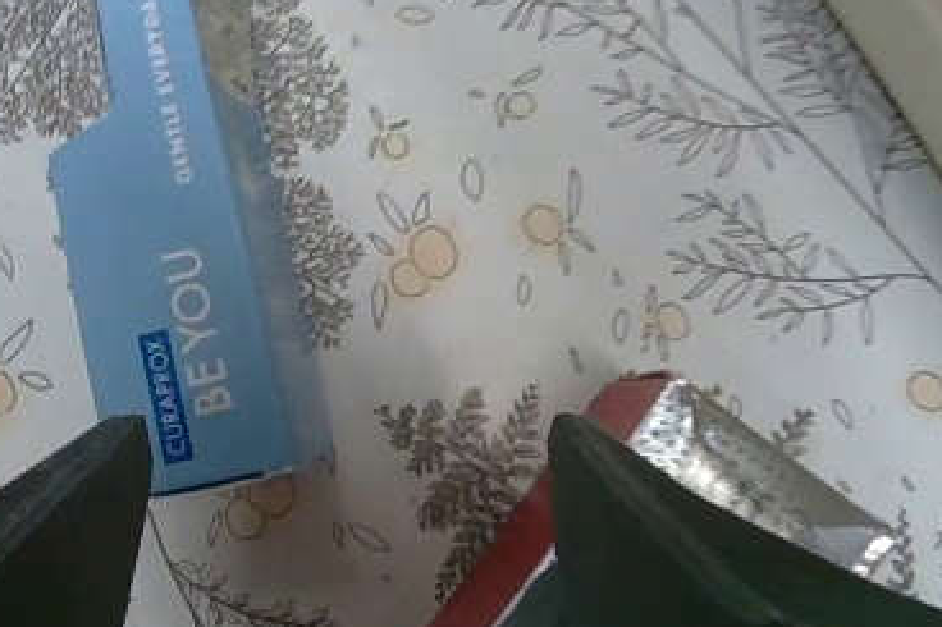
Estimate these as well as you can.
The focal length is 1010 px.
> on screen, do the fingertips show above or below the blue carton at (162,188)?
below
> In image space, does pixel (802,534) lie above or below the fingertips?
below
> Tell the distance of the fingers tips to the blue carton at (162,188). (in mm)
55
